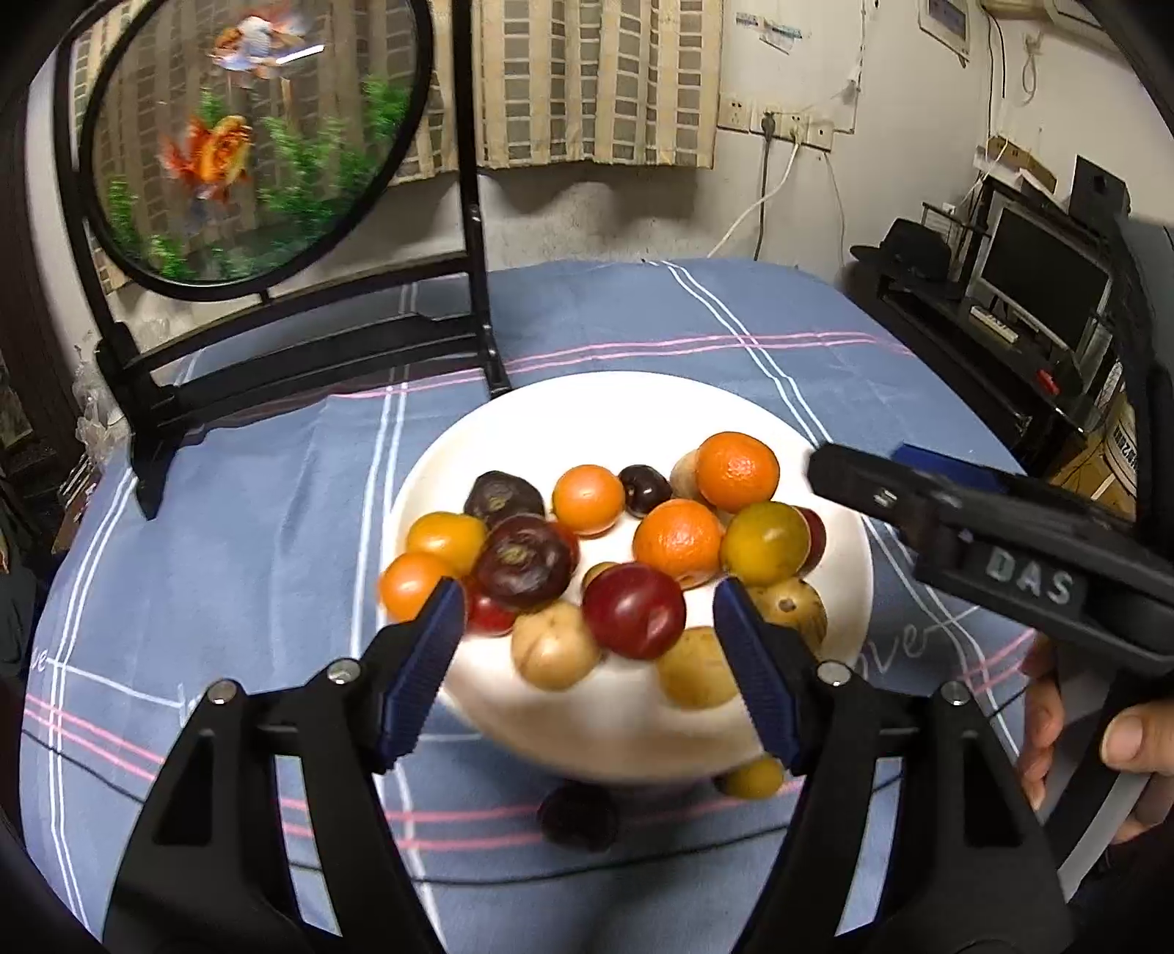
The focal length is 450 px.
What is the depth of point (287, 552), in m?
0.225
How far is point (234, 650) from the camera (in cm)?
18.3
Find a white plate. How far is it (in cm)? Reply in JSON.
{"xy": [587, 412], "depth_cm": 30.1}
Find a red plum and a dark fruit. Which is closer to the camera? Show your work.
Red plum: pixel (632, 611), depth ~ 15.8 cm
Dark fruit: pixel (577, 815), depth ~ 13.3 cm
Comparison: 13.3 < 15.8
Closer: dark fruit
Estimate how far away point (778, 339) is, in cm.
38.2
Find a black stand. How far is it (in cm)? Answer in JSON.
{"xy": [293, 353], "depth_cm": 30.2}
